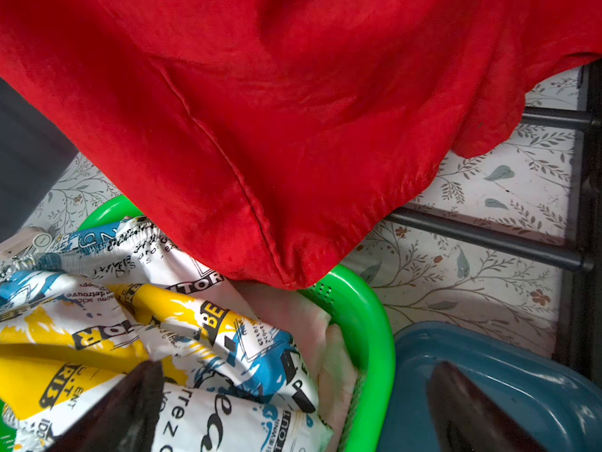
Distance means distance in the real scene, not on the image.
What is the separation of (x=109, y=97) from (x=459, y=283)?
1.098 feet

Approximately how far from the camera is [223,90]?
0.617ft

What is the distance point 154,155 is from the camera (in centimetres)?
18.5

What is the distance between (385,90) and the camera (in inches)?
8.43

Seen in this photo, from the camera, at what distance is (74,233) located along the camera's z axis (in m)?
0.325

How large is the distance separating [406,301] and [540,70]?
0.771ft

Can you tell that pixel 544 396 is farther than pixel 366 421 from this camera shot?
Yes

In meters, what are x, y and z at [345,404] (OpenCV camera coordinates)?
(0.038, 0.141, 0.272)

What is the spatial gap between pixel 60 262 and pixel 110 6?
0.206 meters

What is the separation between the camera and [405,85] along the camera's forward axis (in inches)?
8.54

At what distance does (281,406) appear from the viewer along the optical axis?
0.220 metres

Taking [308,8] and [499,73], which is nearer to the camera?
[308,8]

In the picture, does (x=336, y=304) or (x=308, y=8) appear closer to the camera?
(x=308, y=8)

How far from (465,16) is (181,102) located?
0.618ft

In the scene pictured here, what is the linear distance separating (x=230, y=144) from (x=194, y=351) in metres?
0.136

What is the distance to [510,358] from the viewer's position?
23.9cm

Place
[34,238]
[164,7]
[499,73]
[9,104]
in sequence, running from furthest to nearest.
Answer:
[9,104]
[34,238]
[499,73]
[164,7]

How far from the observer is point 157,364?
9.1cm

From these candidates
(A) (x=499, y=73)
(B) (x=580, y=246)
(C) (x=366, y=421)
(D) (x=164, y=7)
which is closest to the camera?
(D) (x=164, y=7)

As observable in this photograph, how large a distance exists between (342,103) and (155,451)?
22.1 cm

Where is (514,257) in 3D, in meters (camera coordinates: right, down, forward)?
(0.218, 0.029, 0.317)

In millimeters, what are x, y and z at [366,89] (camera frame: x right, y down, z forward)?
(45, -88, 205)

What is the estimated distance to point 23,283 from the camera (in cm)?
21.9
